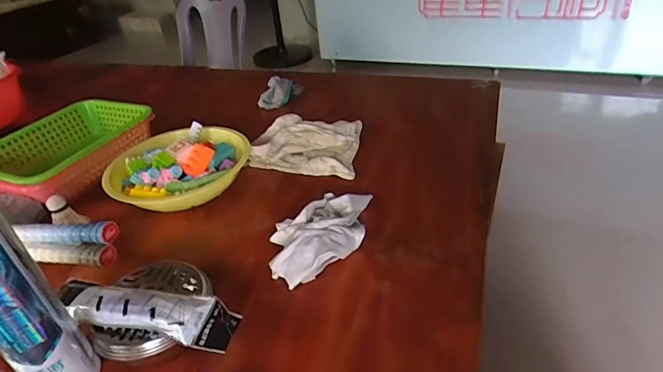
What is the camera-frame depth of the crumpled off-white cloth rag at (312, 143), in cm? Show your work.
Edges: (253, 141), (356, 153)
Actual size across the view ≈ 21.1 cm
Size in the image = sqrt((356 - 253)^2 + (153 - 141)^2) = 104 px
Focal length ≈ 420 px
Distance from the camera = focal length * actual size / size in the image = 420 * 21.1 / 104 = 85.2 cm
